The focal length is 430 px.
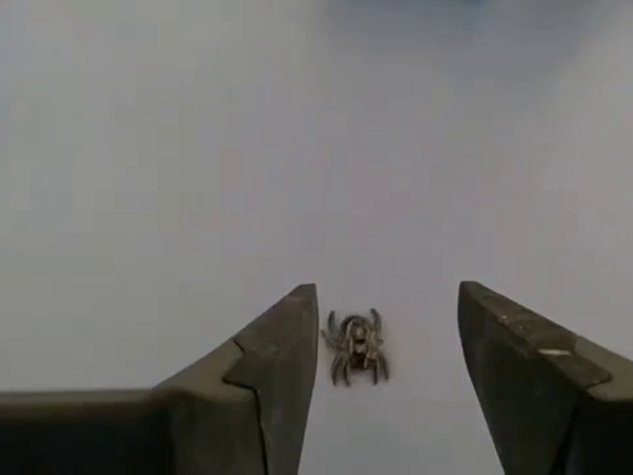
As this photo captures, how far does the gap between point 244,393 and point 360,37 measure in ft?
0.92

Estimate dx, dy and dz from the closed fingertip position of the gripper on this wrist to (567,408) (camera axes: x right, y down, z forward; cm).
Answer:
(1.8, 0.6, -4.9)

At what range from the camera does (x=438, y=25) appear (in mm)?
298

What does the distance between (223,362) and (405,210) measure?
15.7 cm

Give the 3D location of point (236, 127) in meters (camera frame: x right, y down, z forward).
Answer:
(-0.043, -0.060, 0.236)

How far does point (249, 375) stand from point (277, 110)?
20.3cm

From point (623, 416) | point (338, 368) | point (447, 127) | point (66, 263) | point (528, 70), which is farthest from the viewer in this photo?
point (528, 70)

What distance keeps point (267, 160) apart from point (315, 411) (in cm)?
12.5

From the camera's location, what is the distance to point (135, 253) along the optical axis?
19.2 centimetres

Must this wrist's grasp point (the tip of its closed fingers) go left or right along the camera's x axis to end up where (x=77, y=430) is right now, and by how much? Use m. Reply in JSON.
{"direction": "left", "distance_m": 0.038}

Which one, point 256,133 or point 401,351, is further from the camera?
point 256,133

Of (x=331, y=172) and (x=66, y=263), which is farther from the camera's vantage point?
(x=331, y=172)

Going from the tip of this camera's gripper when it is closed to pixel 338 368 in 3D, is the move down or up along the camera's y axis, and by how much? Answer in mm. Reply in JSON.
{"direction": "down", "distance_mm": 33}

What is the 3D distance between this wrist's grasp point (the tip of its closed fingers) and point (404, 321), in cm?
7.5

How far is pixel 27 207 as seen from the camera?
204 millimetres

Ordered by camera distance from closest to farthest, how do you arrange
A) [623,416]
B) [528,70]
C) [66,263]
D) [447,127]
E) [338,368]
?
[623,416]
[338,368]
[66,263]
[447,127]
[528,70]

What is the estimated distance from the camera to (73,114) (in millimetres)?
237

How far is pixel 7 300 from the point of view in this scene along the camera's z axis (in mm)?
180

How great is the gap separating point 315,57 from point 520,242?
0.17m

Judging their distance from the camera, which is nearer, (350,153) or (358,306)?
(358,306)

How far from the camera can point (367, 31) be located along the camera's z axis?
290 mm

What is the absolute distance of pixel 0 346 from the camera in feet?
0.56

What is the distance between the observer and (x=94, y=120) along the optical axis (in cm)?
23.5

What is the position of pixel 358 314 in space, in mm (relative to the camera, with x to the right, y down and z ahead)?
(18, 32, 180)

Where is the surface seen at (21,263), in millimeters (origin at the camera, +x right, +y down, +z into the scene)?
(-124, 11, 188)

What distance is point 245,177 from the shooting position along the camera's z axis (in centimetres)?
21.7

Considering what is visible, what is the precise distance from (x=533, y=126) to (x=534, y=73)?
53mm
